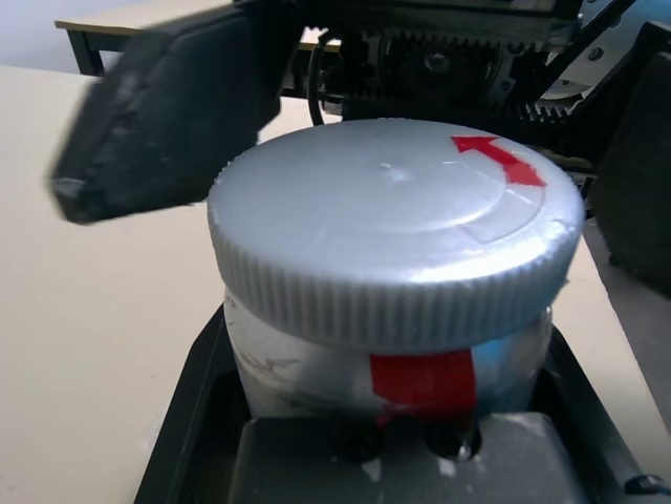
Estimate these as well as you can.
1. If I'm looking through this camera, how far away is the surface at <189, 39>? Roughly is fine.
3 in
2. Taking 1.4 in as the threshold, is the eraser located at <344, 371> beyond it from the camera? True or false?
I can't answer that: there isn't an eraser in the photo.
